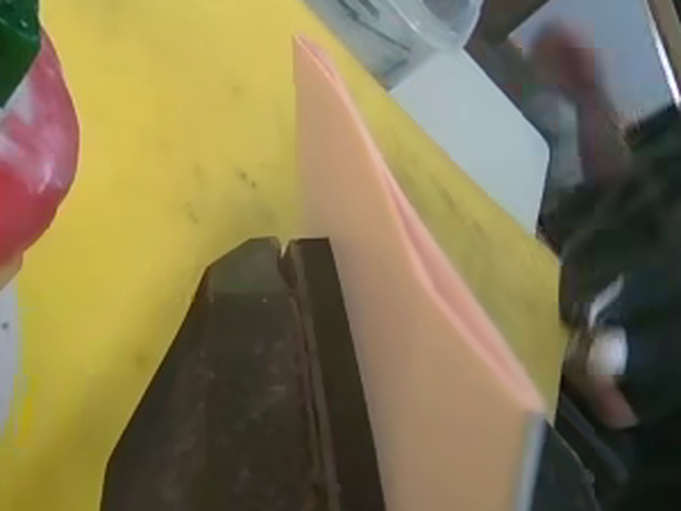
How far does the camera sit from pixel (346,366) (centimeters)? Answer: around 6.4 centimeters
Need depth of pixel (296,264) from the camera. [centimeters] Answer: around 7.2 centimeters
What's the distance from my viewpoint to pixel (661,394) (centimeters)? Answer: around 12.4 centimeters
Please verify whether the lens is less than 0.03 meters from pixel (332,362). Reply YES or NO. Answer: NO
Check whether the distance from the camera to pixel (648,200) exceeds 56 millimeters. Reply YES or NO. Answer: YES
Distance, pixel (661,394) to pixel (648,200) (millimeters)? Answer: around 26 millimeters
